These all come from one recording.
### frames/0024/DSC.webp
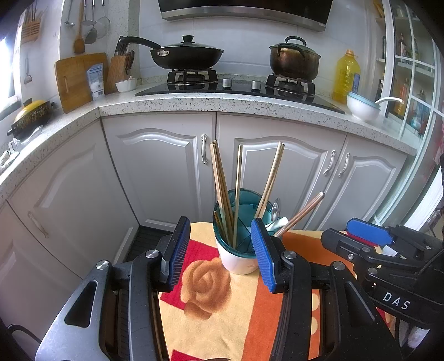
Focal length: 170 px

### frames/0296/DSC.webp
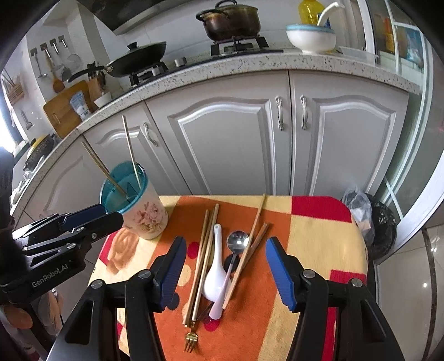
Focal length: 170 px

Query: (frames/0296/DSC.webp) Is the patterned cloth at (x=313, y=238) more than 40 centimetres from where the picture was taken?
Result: Nope
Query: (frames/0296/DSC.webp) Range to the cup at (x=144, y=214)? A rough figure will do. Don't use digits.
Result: Thirty centimetres
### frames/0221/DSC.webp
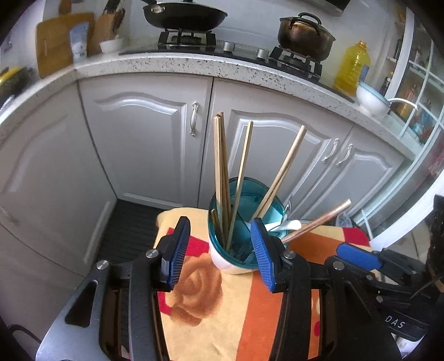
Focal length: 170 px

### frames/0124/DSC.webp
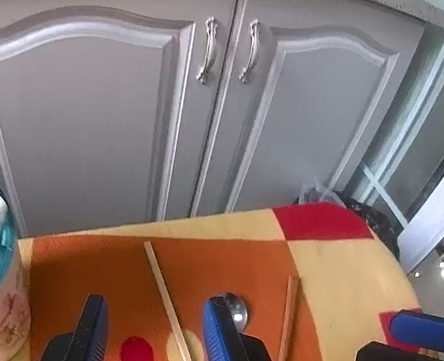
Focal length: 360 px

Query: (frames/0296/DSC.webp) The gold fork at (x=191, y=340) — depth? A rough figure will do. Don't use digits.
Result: Twenty centimetres
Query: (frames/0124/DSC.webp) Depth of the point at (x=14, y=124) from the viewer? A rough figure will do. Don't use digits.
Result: Forty-six centimetres
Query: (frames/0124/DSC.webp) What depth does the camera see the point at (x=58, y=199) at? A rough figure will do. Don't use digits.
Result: Sixty centimetres
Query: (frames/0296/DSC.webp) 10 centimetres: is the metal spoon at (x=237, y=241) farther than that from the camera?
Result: Yep
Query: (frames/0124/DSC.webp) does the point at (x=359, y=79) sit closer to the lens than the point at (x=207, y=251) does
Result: Nope
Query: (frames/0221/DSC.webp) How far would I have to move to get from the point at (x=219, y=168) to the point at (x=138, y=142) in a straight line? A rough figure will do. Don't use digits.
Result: Forty-five centimetres
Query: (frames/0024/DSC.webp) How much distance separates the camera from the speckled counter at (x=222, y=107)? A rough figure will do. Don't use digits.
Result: Forty-four centimetres
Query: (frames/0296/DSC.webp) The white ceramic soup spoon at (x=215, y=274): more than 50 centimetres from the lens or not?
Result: Nope
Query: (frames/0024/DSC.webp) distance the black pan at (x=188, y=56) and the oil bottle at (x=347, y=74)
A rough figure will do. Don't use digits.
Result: Eighty-three centimetres
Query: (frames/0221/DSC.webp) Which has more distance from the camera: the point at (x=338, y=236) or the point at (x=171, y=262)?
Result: The point at (x=338, y=236)
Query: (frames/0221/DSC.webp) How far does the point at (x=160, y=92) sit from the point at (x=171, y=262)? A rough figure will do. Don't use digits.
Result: Forty-four centimetres
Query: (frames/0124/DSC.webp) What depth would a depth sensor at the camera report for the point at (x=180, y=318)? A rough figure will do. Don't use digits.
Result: Twenty-nine centimetres
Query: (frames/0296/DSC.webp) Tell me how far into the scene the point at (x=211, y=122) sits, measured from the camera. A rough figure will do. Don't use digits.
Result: Forty-nine centimetres
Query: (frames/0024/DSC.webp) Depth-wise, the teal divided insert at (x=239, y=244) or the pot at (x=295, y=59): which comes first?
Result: The teal divided insert
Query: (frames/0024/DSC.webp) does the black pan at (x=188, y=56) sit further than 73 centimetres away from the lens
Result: Nope
